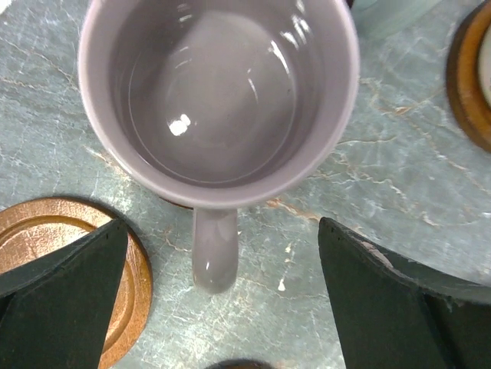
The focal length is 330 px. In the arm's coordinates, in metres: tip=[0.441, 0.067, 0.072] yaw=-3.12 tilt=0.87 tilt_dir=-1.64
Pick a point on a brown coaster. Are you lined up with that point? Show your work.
Brown coaster: at (485, 127)
Where the gripper would land if it went straight down: (212, 214)
Gap right in the image ≈ 0.172 m
Gap up in the image ≈ 0.053 m
Image right, in the arm's axes = (cos(yaw), sin(yaw)) = (cos(-3.12), sin(-3.12)) = (-1.000, -0.022)
Image up, in the arm's axes = (-sin(yaw), cos(yaw)) = (0.022, -1.000)
Move = gap right × image right + gap up × image up = 0.172 × (-1.000, -0.022) + 0.053 × (0.022, -1.000) = (-0.171, -0.057) m
New position = tip + move = (0.441, 0.067) + (-0.171, -0.057) = (0.270, 0.010) m
Length of the move = √((-0.171)² + (-0.057)²) = 0.180 m
Lined up (within 0.02 m)? 0.180 ≥ 0.02, so no
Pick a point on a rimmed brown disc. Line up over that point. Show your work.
Rimmed brown disc: at (37, 226)
Where the gripper would land if it went straight down: (212, 214)
Gap right in the image ≈ -0.099 m
Gap up in the image ≈ -0.005 m
Image right, in the arm's axes = (cos(yaw), sin(yaw)) = (cos(-3.12), sin(-3.12)) = (-1.000, -0.022)
Image up, in the arm's axes = (-sin(yaw), cos(yaw)) = (0.022, -1.000)
Move = gap right × image right + gap up × image up = -0.099 × (-1.000, -0.022) + (-0.005) × (0.022, -1.000) = (0.099, 0.007) m
New position = tip + move = (0.441, 0.067) + (0.099, 0.007) = (0.540, 0.074) m
Length of the move = √(0.099² + 0.007²) = 0.099 m
Lined up before moving (within 0.02 m)? 0.099 ≥ 0.02, so no
